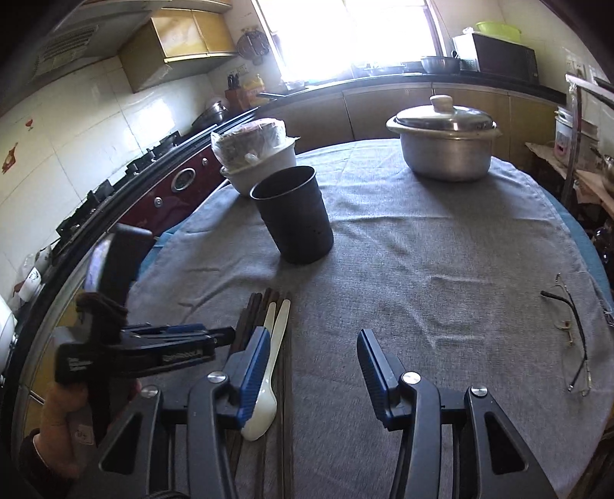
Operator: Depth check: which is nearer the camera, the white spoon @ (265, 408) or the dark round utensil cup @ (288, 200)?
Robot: The white spoon
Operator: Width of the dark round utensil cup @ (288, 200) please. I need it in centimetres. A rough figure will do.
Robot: ~7 centimetres
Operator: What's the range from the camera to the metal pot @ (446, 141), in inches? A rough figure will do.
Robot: ~11 inches
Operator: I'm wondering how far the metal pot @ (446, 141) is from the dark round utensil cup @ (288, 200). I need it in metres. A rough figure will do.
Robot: ~0.26 metres
